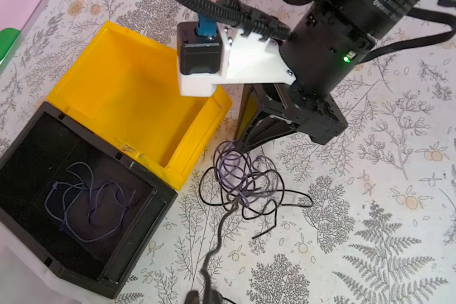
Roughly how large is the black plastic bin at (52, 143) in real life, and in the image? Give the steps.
Actual size: about 18.2 cm
Edges: (3, 155), (142, 249)
Size in the image = sqrt((142 - 3)^2 + (249 - 155)^2) = 168 px
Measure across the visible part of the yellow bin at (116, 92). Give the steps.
Actual size: about 18.0 cm
Edges: (80, 55), (207, 142)
Size in the image = sqrt((207 - 80)^2 + (142 - 55)^2) = 154 px
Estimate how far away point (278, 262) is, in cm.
31.6
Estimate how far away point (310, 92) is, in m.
0.232
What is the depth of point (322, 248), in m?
0.313
